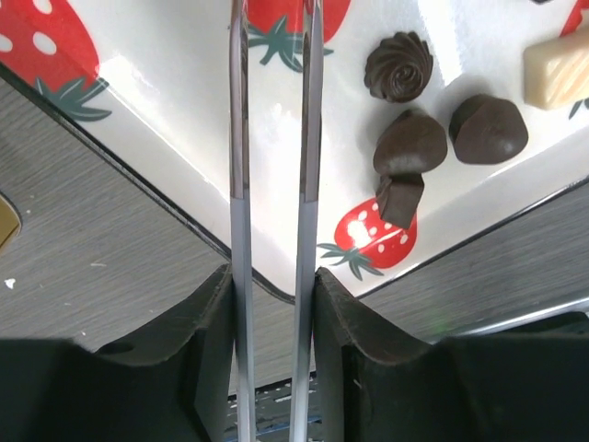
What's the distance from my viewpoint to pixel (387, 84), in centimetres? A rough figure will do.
~17 centimetres
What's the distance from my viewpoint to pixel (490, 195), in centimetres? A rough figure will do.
~22 centimetres
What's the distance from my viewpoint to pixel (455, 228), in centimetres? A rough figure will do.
~22 centimetres
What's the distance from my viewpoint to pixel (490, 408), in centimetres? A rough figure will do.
~3 centimetres
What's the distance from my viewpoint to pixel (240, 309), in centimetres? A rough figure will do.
~13 centimetres
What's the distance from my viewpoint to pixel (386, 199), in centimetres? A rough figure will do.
~20 centimetres
